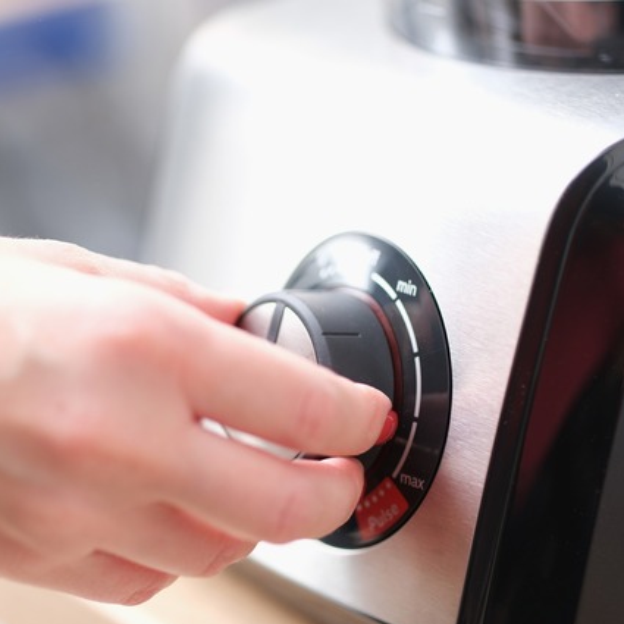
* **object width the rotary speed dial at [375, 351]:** 68 millimetres.
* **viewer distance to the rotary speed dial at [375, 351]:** 428 millimetres.
